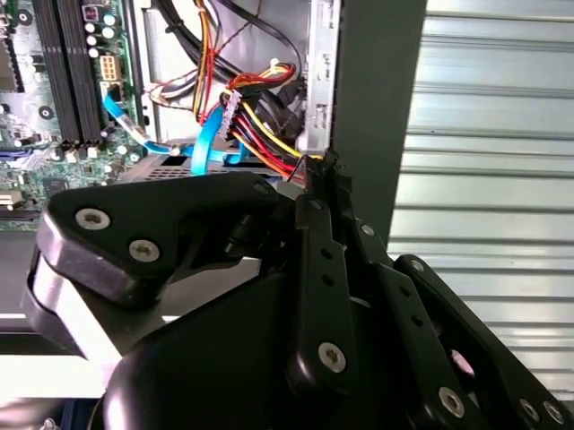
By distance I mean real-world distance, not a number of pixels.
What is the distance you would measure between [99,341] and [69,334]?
16 millimetres

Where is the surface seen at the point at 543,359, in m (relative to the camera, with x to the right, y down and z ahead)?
(0.351, 0.199, 0.477)

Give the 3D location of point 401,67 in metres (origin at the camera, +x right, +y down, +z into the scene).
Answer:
(0.053, -0.067, 0.162)

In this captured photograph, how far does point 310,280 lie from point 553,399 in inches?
2.60

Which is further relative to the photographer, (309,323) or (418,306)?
(418,306)

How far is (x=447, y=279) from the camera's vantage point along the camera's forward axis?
42.3 cm

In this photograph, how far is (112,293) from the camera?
0.223ft

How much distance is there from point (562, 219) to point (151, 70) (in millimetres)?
458

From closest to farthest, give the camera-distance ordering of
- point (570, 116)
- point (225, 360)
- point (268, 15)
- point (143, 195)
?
point (225, 360), point (143, 195), point (268, 15), point (570, 116)

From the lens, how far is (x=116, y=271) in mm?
67

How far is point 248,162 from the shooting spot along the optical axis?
260mm

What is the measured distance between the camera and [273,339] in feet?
0.236

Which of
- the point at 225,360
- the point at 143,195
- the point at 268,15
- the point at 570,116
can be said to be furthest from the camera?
the point at 570,116

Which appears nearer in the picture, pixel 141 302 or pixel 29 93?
pixel 141 302

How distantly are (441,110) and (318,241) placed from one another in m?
0.301

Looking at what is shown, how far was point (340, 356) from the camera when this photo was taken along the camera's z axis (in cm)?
6.7

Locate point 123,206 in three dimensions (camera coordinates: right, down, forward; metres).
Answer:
(-0.037, -0.002, 0.080)

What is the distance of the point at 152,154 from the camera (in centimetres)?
28.2

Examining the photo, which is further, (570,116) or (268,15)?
(570,116)

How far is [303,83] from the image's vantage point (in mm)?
272

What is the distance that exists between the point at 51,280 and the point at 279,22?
0.294 m

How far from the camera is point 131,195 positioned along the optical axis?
8.4cm

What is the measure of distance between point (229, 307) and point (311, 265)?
2.3cm
